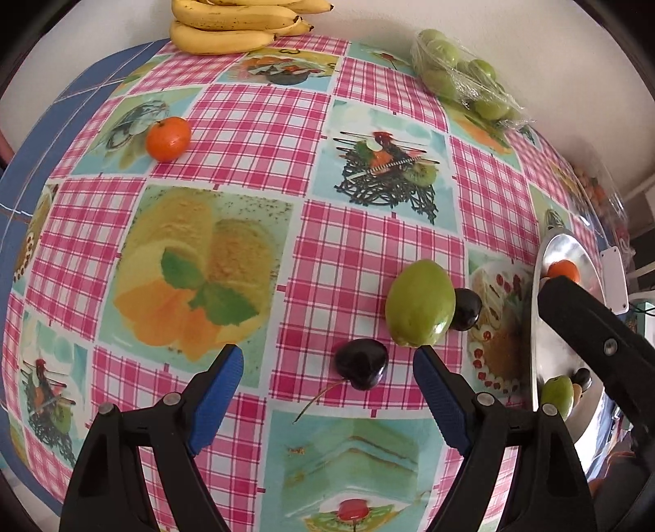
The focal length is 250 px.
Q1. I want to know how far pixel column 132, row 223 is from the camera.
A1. Approximately 13.3 cm.

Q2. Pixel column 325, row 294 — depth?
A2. 14.5 cm, roughly.

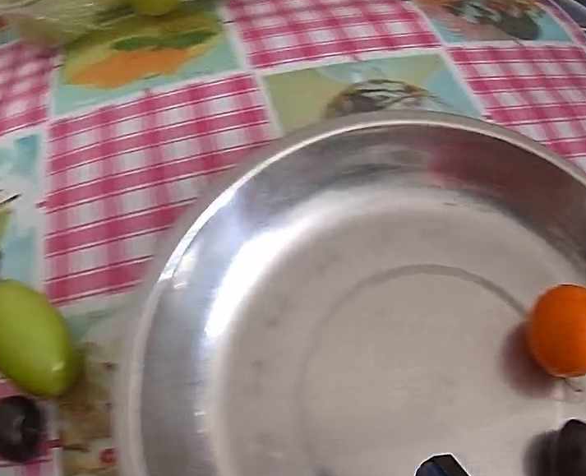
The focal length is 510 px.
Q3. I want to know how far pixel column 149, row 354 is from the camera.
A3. Approximately 16.5 cm.

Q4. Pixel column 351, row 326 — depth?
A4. 20.1 cm, roughly.

